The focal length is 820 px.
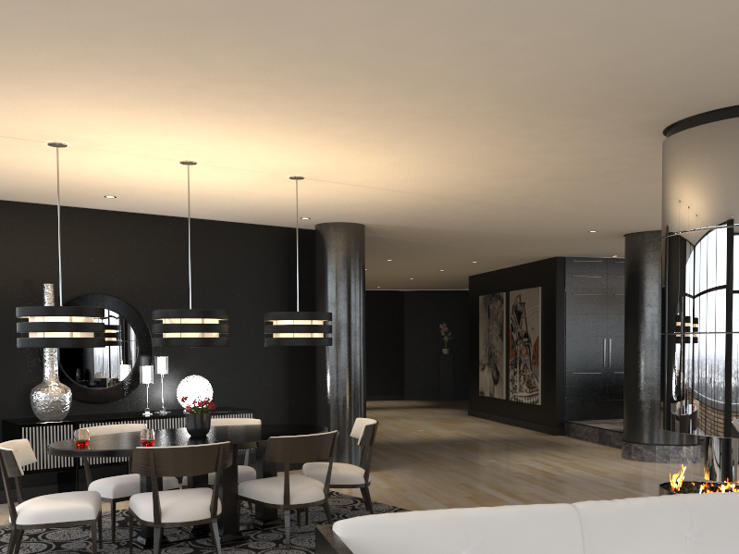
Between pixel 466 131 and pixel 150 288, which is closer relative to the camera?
pixel 466 131

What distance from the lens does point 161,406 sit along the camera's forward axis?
825cm

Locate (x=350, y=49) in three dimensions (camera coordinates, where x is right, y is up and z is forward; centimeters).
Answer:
(-8, 100, 377)

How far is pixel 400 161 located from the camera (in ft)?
19.7

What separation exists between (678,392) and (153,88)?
338 centimetres

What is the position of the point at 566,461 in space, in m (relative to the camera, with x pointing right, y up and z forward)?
(2.38, -2.21, 9.59)

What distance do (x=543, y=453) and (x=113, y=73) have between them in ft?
25.5

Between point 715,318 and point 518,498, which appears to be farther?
point 518,498

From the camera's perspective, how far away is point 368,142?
17.9 feet

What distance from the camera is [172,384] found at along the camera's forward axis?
8.34 m

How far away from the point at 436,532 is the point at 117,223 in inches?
239

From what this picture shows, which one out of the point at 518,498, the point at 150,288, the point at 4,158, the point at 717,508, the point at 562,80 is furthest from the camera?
the point at 150,288

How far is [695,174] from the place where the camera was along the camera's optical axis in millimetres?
4756

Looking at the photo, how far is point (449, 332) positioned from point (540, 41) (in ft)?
55.2

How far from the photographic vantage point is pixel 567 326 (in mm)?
12395

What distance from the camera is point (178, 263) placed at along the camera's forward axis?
27.9ft

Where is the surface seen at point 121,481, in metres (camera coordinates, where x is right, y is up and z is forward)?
(-1.80, -1.48, 5.85)

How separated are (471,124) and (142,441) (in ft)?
9.49

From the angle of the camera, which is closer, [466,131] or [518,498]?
[466,131]

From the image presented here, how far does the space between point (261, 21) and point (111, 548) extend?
3.81 metres

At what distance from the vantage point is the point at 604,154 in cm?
578

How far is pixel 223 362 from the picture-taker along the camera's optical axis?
8.69 m

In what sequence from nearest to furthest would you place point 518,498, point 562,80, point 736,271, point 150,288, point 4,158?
1. point 562,80
2. point 736,271
3. point 4,158
4. point 518,498
5. point 150,288
